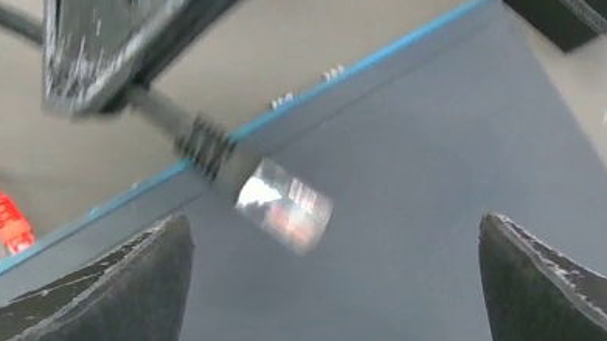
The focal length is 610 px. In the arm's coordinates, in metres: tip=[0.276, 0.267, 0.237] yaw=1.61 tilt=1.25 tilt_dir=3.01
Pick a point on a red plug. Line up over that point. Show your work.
Red plug: pixel (14, 231)
Spot straight below the gripper: (169, 295)
Gap right in the image ≈ -0.072 m
Gap up in the image ≈ 0.027 m
Image right, in the arm's axes = (cos(yaw), sin(yaw)) = (cos(1.61), sin(1.61)) = (-0.039, 0.999)
Image up, in the arm's axes = (-sin(yaw), cos(yaw)) = (-0.999, -0.039)
Move = gap right · image right + gap up · image up = -0.072 · (-0.039, 0.999) + 0.027 · (-0.999, -0.039) = (-0.024, -0.073) m
New position = tip + move = (0.276, 0.267) + (-0.024, -0.073) = (0.252, 0.194) m
Distance to move = √((-0.024)² + (-0.073)²) = 0.077 m
Lined up before moving (within 0.02 m)? 0.077 ≥ 0.02, so no
